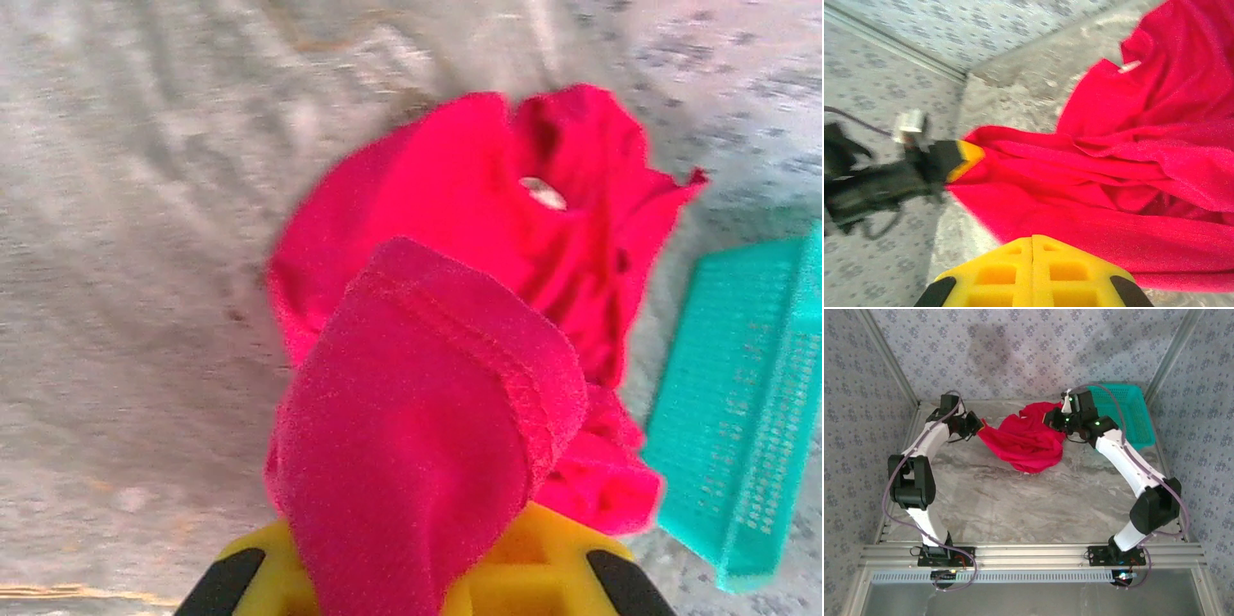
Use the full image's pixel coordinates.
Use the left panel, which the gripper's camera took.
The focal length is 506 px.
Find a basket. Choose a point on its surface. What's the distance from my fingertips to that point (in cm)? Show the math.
Where the fingertips would meet: pixel (424, 498), depth ≈ 9.3 cm
Basket: pixel (752, 411), depth ≈ 44.2 cm
Forward = object depth - fingertip depth = 44.2 - 9.3 = 34.9 cm
Right of the fingertips ≈ 29.5 cm
Down from the fingertips ≈ 5.6 cm
Distance = sqrt(forward^2 + right^2 + down^2) = sqrt(34.9^2 + 29.5^2 + 5.6^2) = 46.0 cm
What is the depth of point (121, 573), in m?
0.199
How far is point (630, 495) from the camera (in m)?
0.315
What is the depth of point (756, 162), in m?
0.465
